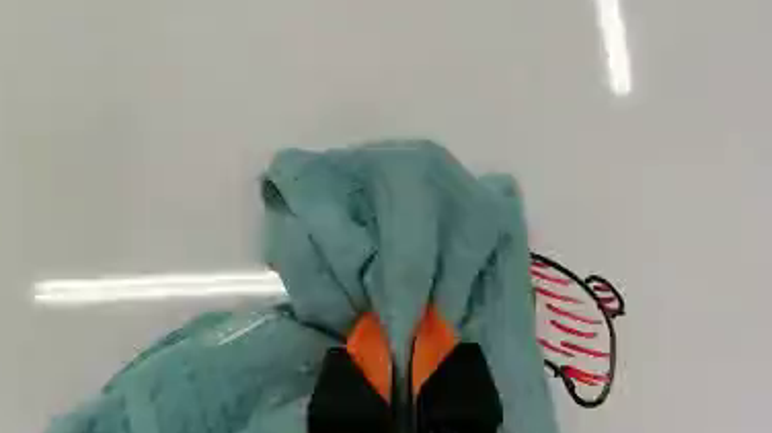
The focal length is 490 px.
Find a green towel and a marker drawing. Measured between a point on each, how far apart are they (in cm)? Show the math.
Green towel: at (384, 228), depth ≈ 19.3 cm
Marker drawing: at (575, 329), depth ≈ 21.1 cm
Offset in the image plane ≈ 9.2 cm
Depth offset = 21.1 - 19.3 = 1.8 cm
Total distance = √(offset in the image plane² + depth offset²) = √(9.2² + 1.8²) = 9.4 cm
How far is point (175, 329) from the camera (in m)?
0.212
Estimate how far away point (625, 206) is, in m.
0.225
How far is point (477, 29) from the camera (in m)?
0.250
